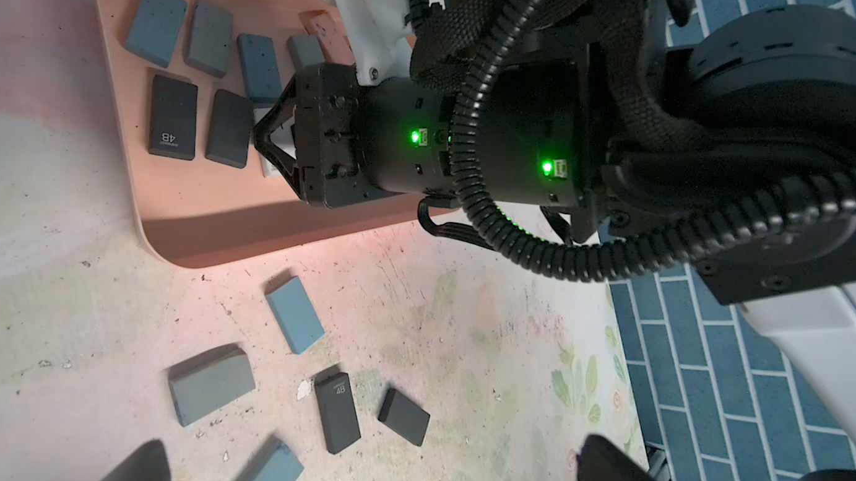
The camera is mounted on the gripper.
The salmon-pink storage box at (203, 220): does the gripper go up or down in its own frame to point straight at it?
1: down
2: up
1: down
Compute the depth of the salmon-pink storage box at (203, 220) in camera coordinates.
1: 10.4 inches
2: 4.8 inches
1: 10.4 inches
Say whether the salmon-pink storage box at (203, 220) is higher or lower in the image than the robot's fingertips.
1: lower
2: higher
2: higher
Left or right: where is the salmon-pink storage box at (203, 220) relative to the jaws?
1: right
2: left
2: left
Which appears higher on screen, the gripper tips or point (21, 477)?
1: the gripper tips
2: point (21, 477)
1: the gripper tips
